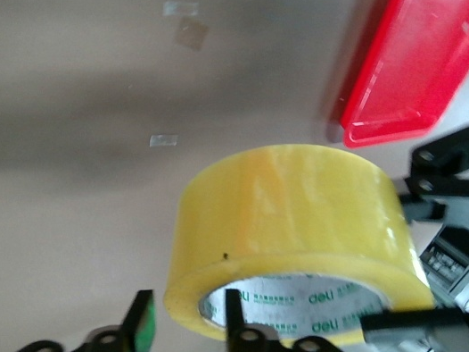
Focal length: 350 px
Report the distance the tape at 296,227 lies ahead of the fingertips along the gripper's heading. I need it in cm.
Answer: Something like 0.6 cm.
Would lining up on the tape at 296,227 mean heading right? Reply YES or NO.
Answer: YES
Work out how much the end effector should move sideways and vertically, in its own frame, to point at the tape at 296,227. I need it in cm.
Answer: The gripper should go 5.1 cm to the right and 3.8 cm up.
